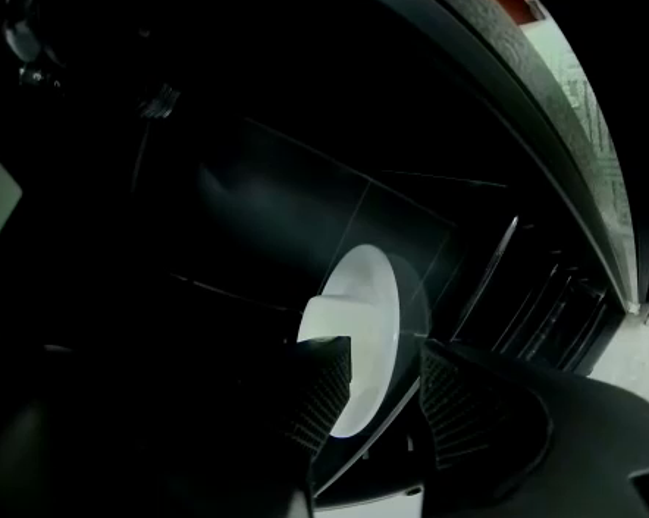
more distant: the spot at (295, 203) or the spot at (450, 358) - The spot at (295, 203).
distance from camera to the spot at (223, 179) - 28.4 centimetres.
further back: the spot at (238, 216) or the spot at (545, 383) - The spot at (238, 216).
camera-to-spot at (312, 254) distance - 32.8 centimetres.
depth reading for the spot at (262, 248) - 32.6 centimetres.
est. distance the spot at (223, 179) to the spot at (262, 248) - 10.7 centimetres.
